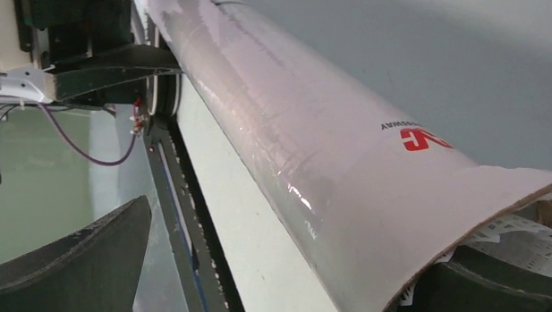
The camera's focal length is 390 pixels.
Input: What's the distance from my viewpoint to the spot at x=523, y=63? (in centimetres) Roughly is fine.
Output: 14 centimetres.
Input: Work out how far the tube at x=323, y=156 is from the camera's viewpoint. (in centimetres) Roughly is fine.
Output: It's about 12 centimetres away.
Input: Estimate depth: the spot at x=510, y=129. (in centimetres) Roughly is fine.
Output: Depth: 14 centimetres.
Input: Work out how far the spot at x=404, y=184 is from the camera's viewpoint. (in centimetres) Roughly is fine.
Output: The spot at x=404, y=184 sits about 10 centimetres away.
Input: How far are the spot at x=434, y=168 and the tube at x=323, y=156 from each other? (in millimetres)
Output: That's roughly 33 millimetres.
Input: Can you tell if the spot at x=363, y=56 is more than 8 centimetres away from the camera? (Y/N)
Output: Y
